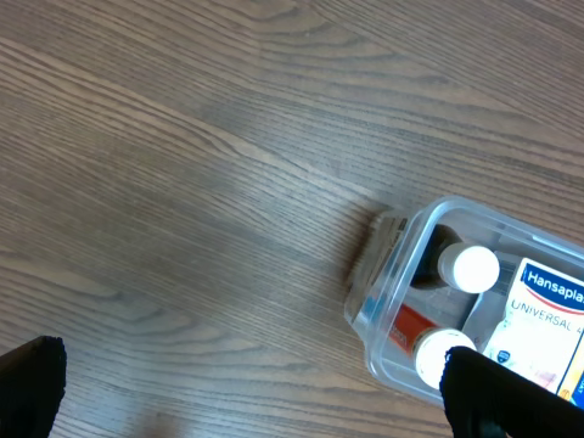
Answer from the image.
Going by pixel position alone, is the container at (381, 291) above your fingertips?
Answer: yes
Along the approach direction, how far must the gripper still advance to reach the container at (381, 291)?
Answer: roughly 15.6 cm
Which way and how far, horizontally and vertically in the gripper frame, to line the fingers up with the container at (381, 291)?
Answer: right 9.1 cm, down 9.5 cm
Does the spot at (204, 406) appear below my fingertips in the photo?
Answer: yes
